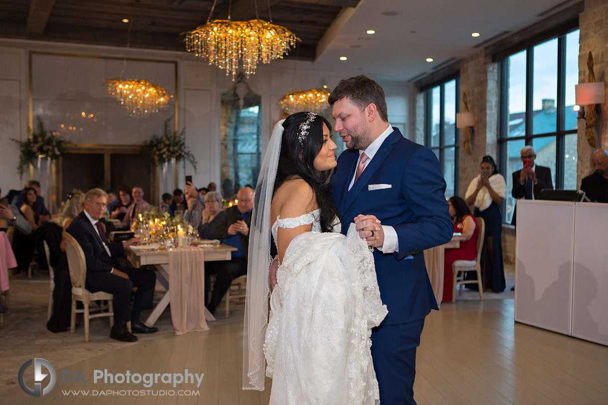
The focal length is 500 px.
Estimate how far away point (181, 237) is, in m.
5.523
